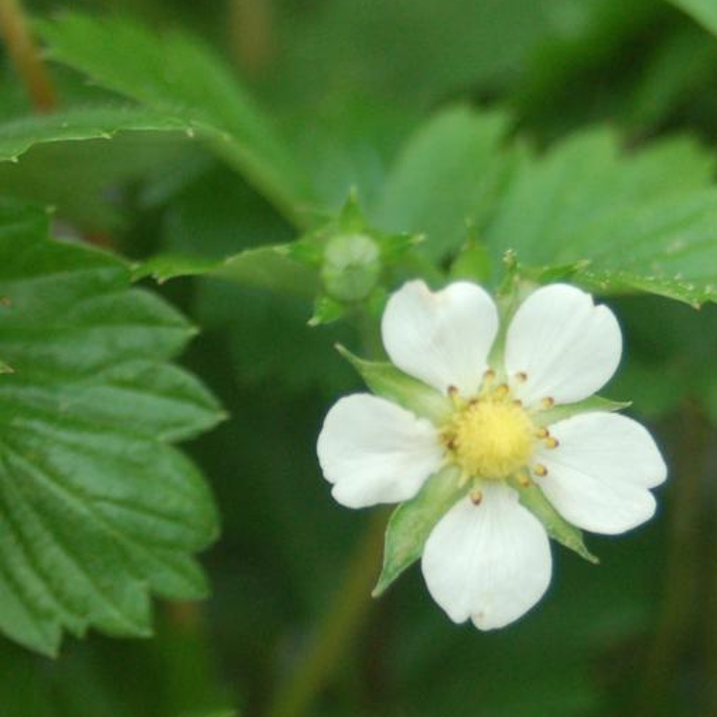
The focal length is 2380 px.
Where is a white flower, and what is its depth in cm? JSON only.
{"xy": [497, 439], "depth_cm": 10.8}
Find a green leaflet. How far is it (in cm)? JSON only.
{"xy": [663, 232], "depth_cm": 11.7}
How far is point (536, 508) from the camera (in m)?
0.11
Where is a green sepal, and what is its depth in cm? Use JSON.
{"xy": [417, 523], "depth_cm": 10.8}
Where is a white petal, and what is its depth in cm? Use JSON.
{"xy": [488, 559], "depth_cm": 10.5}
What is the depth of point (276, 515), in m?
0.15
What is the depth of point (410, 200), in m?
0.13
